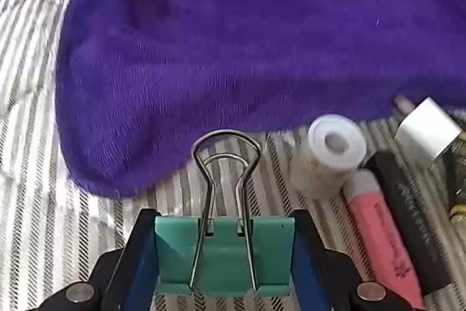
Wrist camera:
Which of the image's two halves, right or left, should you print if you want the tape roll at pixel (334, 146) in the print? right
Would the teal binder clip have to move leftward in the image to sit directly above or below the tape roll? no
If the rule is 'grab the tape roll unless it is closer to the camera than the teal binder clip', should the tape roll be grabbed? yes
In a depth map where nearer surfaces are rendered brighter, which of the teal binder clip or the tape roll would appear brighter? the teal binder clip
